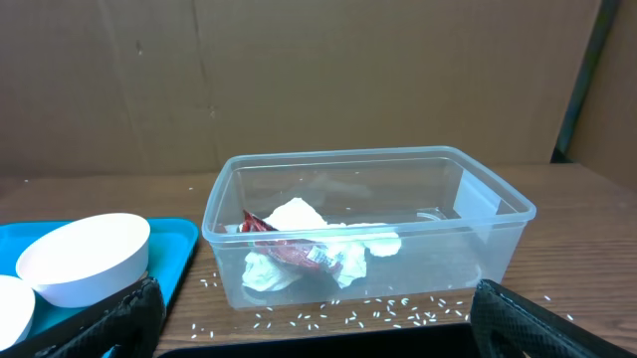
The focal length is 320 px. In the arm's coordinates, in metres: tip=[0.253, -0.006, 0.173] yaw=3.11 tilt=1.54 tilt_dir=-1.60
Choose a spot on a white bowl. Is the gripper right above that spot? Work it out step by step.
White bowl: pixel (85, 260)
Going straight down, the gripper lands: below the image
Gap right in the image ≈ -0.265 m
Gap up in the image ≈ 0.210 m
Image right, in the arm's axes = (cos(yaw), sin(yaw)) = (cos(3.11), sin(3.11)) = (-1.000, 0.032)
Image up, in the arm's axes = (-sin(yaw), cos(yaw)) = (-0.032, -1.000)
Move = gap right · image right + gap up · image up = -0.265 · (-1.000, 0.032) + 0.210 · (-0.032, -1.000) = (0.258, -0.218) m
Target = tip + move = (0.253, -0.006) + (0.258, -0.218) = (0.511, -0.224) m
Length of the move = √(0.258² + (-0.218)²) = 0.338 m
Lined up (within 0.02 m)? 0.338 ≥ 0.02, so no
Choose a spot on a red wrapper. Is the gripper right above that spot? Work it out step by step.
Red wrapper: pixel (302, 254)
Going straight down, the gripper lands: below the image
Gap right in the image ≈ -0.016 m
Gap up in the image ≈ 0.165 m
Image right, in the arm's axes = (cos(yaw), sin(yaw)) = (cos(3.11), sin(3.11)) = (-1.000, 0.032)
Image up, in the arm's axes = (-sin(yaw), cos(yaw)) = (-0.032, -1.000)
Move = gap right · image right + gap up · image up = -0.016 · (-1.000, 0.032) + 0.165 · (-0.032, -1.000) = (0.011, -0.166) m
Target = tip + move = (0.253, -0.006) + (0.011, -0.166) = (0.264, -0.172) m
Length of the move = √(0.011² + (-0.166)²) = 0.166 m
Lined up (within 0.02 m)? 0.166 ≥ 0.02, so no
